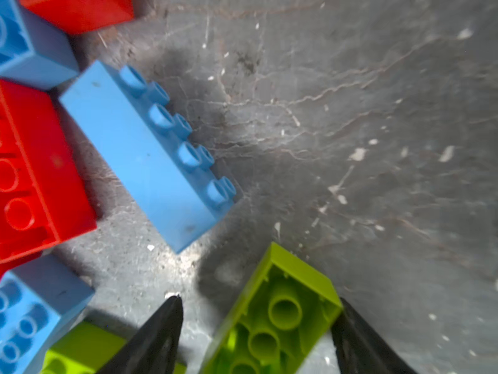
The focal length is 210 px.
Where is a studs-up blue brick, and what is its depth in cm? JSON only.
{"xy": [113, 104], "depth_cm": 6.9}
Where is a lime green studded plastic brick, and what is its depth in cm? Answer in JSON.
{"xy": [80, 353], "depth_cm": 10.0}
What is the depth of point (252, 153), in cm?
9.8
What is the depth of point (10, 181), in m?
0.088
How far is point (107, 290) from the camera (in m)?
0.112
